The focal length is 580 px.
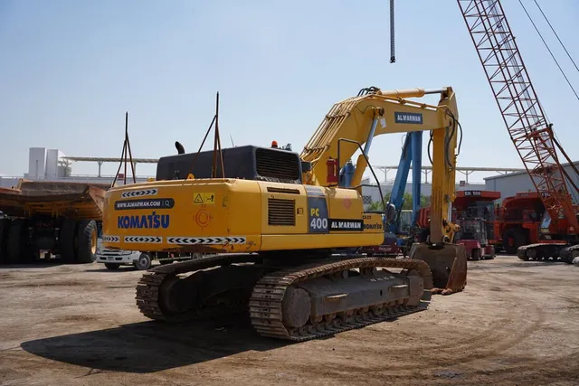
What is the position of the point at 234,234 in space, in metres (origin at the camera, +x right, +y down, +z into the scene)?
(-0.69, 0.53, 7.34)

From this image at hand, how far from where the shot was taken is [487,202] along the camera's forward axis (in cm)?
3412

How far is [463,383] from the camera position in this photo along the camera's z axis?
19.5 ft

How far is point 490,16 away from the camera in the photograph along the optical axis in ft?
123

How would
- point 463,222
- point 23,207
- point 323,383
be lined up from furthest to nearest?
point 463,222
point 23,207
point 323,383

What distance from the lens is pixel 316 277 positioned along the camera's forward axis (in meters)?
8.77

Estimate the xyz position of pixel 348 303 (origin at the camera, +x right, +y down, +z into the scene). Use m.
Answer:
(0.92, 1.71, 8.96)

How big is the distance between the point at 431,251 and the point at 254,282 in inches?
217

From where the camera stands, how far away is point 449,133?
47.0 ft

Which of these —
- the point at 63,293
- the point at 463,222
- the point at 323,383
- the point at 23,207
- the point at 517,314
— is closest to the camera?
the point at 323,383

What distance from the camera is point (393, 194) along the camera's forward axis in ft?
83.0

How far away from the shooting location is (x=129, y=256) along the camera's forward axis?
768 inches

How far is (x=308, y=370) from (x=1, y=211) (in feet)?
74.0

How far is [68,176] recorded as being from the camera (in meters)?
67.4

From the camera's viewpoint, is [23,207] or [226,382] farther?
[23,207]

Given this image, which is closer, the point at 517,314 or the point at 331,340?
the point at 331,340

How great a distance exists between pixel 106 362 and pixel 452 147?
1044 cm

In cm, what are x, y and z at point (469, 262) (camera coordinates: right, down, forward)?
(798, 309, 2573)

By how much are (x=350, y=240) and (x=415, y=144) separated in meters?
16.4

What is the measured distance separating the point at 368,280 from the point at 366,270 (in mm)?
298

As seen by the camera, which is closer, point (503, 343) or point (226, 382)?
point (226, 382)

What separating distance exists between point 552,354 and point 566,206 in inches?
1006

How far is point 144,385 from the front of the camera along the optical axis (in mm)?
5789
